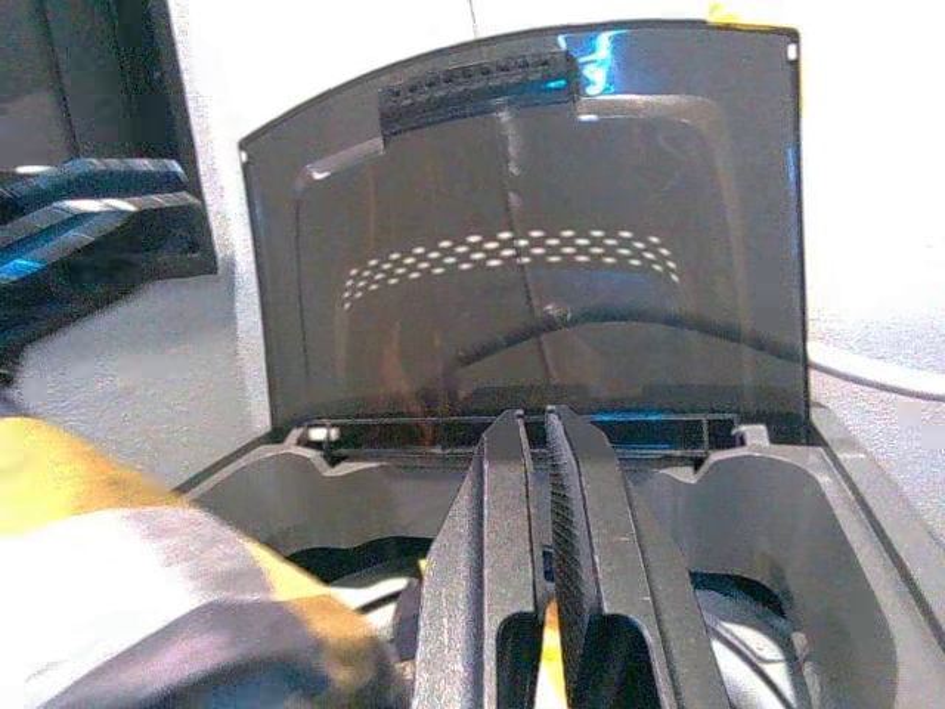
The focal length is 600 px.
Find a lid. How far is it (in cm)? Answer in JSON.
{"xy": [533, 220], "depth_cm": 43.7}
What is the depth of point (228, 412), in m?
0.685
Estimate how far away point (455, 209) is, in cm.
45.2
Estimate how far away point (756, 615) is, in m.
0.384
